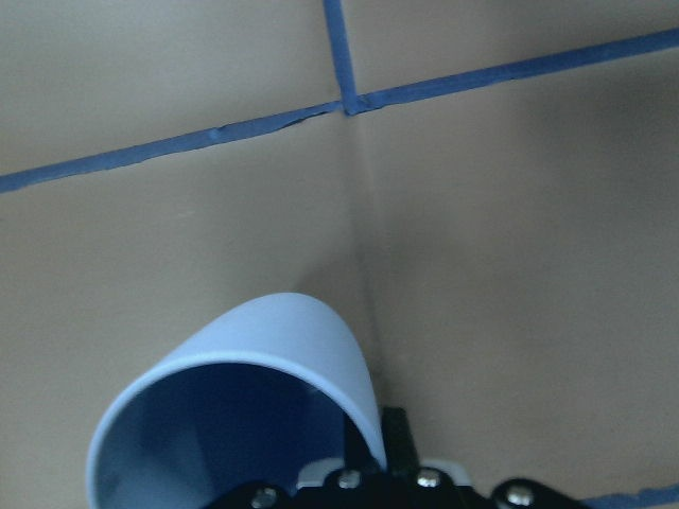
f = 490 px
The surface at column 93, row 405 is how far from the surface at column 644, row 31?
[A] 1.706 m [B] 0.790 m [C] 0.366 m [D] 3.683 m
C
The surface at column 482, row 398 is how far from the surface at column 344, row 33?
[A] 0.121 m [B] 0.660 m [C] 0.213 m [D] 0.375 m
C
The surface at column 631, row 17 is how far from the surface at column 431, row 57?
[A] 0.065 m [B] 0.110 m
B
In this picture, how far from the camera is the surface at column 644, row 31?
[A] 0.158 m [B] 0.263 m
B
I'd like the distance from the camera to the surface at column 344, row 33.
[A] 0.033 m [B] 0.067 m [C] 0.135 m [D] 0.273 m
D
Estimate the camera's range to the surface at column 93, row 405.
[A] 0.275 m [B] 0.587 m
A
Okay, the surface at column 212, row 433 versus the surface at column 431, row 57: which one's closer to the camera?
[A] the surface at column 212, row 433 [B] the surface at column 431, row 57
A
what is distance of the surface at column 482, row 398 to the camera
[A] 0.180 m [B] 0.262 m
B
